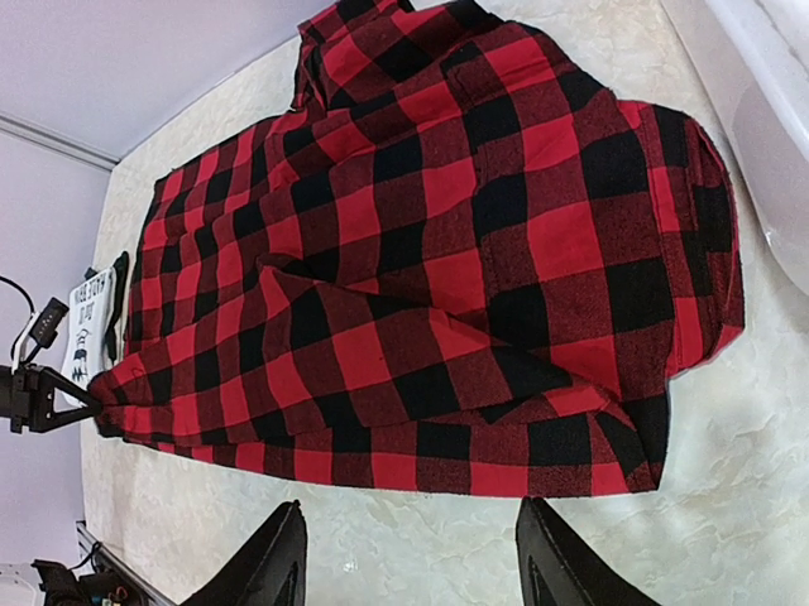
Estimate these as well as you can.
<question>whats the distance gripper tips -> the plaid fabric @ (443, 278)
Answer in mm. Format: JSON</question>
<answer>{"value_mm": 203}</answer>
